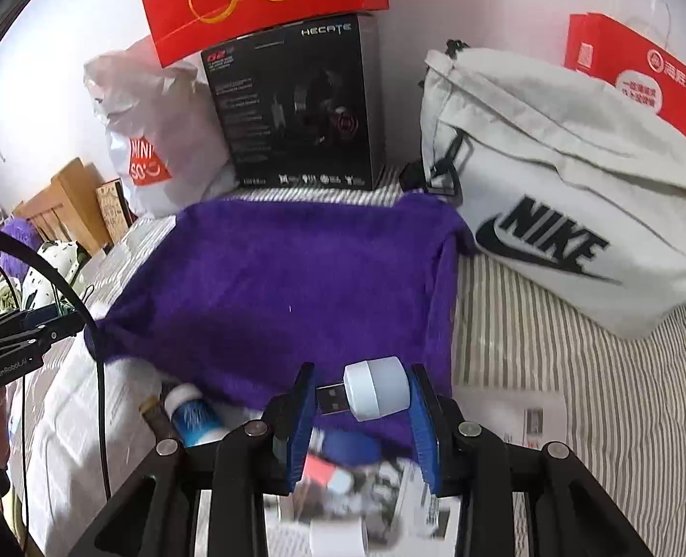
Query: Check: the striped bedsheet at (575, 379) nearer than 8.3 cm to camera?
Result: No
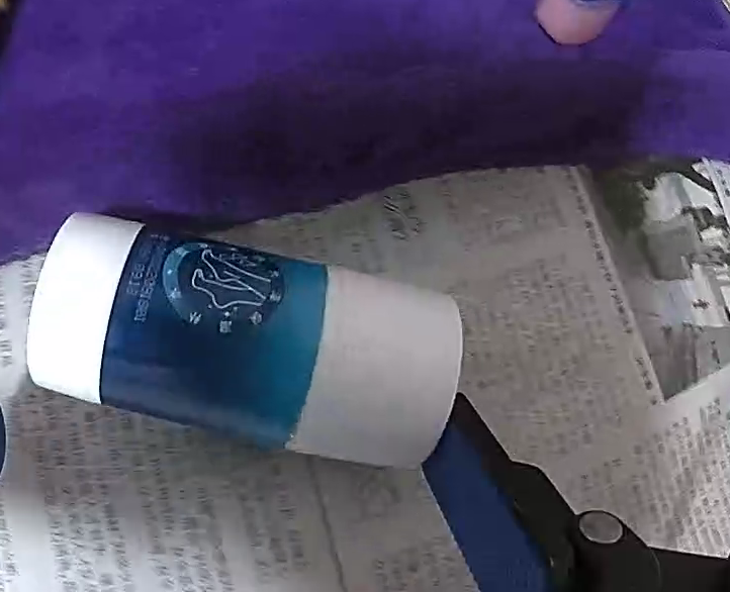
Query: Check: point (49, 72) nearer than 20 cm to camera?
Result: Yes
